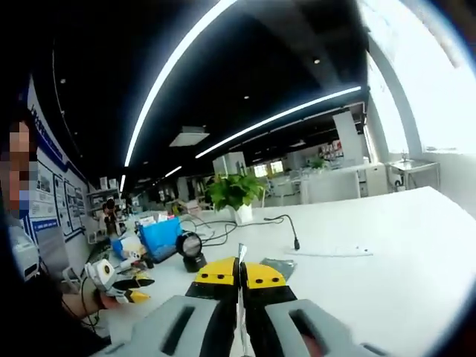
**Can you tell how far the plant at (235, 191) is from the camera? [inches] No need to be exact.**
36 inches

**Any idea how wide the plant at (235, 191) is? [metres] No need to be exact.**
0.21 metres

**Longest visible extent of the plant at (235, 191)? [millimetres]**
328 millimetres

